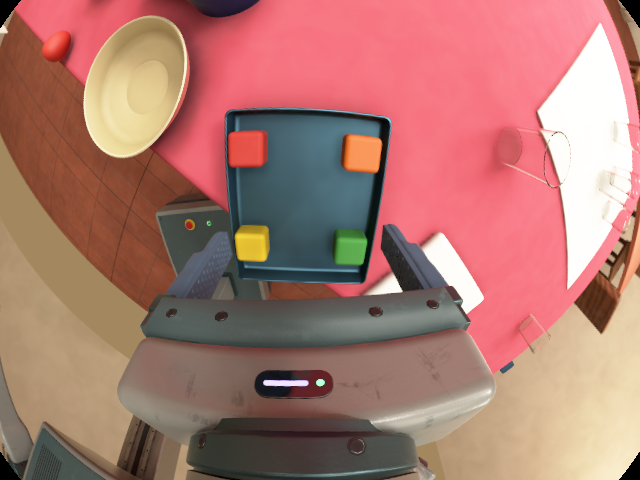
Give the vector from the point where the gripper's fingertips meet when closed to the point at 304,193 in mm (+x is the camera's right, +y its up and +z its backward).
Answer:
(-8, 57, -117)

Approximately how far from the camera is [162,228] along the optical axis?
32.72 inches

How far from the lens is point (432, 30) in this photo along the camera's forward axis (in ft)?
0.591

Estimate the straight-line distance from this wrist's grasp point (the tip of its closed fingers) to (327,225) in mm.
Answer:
142

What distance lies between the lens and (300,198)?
28.4 centimetres

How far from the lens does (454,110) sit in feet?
0.762

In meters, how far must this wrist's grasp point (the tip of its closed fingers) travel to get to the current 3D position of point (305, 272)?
0.174

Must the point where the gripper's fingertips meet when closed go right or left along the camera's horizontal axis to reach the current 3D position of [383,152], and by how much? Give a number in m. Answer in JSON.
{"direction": "right", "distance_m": 0.083}

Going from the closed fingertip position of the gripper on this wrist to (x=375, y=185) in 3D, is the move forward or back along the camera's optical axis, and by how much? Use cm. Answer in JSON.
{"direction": "forward", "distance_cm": 11.2}

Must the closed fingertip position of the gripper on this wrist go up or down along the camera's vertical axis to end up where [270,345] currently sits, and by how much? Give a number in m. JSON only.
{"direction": "down", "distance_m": 0.030}

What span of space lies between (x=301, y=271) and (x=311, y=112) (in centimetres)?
21.4

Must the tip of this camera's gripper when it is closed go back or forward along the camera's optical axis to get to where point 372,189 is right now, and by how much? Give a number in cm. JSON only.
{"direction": "forward", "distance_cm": 11.7}

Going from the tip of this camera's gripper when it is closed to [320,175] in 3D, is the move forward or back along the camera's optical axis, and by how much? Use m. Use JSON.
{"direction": "forward", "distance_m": 0.107}

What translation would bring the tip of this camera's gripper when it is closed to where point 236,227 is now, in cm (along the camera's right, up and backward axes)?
(-9.7, 1.6, -12.2)

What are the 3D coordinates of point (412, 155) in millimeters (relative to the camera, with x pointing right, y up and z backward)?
(117, 107, -263)

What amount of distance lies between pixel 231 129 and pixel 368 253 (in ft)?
0.753

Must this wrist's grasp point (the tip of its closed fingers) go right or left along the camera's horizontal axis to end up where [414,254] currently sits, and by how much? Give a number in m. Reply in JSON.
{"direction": "right", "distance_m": 0.063}

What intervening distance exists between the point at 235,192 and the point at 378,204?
17.5 cm

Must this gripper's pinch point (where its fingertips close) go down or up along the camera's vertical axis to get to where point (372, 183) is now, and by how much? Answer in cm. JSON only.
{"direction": "up", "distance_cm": 7.0}

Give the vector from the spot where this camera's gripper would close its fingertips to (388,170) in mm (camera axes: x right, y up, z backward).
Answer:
(97, 87, -109)
